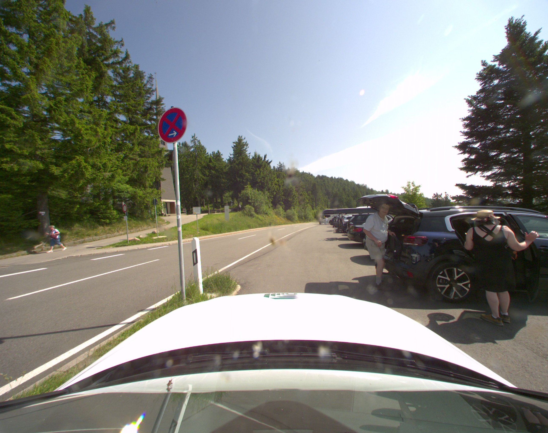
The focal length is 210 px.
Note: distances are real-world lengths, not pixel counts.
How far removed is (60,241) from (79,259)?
6.34 meters

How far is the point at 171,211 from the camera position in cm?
4253

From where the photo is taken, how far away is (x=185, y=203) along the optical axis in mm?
66257

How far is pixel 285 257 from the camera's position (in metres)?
7.66

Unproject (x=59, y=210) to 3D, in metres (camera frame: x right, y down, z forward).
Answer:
(-17.61, -0.40, 16.56)

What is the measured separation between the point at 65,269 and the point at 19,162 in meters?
10.5

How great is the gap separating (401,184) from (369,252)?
16529 millimetres

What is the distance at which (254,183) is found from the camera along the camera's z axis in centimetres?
5553

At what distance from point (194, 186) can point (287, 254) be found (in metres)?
57.9

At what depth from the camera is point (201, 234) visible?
21676mm

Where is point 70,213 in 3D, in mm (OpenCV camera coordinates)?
(-16807, -178, 16632)

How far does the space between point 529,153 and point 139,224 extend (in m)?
30.2

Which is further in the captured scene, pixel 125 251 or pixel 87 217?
pixel 87 217

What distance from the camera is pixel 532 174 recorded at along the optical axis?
354 inches

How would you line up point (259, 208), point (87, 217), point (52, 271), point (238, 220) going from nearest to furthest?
1. point (52, 271)
2. point (87, 217)
3. point (238, 220)
4. point (259, 208)

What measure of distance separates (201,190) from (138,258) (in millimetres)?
51384

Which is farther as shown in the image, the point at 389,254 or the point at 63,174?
the point at 63,174

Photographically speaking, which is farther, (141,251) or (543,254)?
(141,251)

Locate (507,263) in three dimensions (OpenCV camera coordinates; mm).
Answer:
(3246, 676, 2899)

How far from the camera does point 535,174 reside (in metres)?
9.05

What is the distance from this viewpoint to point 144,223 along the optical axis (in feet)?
76.3

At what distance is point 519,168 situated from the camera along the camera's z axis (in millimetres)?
10224

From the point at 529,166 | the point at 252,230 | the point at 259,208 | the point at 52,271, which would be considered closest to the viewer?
the point at 52,271
